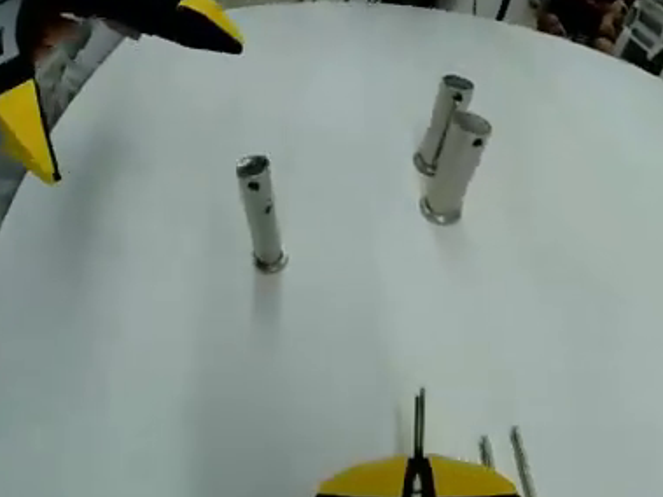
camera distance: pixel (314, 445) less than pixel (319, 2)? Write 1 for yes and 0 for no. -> 1
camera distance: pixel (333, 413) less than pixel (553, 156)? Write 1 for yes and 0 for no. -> 1
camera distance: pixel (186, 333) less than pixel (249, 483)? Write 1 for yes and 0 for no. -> 0
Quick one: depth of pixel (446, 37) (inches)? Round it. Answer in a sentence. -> The camera's distance to pixel (446, 37) comes out to 15 inches.
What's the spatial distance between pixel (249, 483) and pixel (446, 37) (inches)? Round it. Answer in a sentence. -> In the real scene, pixel (249, 483) and pixel (446, 37) are separated by 18 inches, point to point.
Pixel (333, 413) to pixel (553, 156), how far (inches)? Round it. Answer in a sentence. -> Pixel (553, 156) lies at a distance from pixel (333, 413) of about 10 inches.
